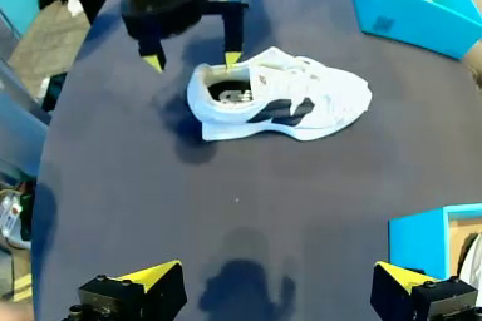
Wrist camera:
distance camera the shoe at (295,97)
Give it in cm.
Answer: 35.0cm
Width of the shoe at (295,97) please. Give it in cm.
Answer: 12.2cm
